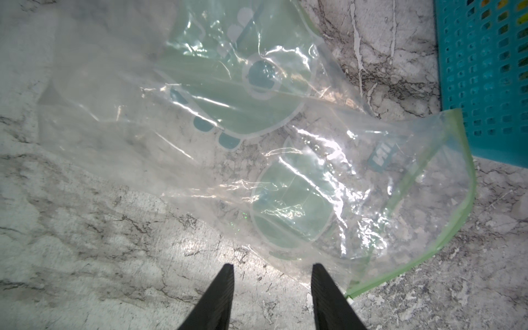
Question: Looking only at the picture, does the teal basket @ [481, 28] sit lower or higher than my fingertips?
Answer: Higher.

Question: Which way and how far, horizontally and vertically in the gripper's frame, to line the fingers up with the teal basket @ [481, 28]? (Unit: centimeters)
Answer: 22.2 centimeters to the right, 12.4 centimeters up.

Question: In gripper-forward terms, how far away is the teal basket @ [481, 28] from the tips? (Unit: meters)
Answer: 0.172 meters.

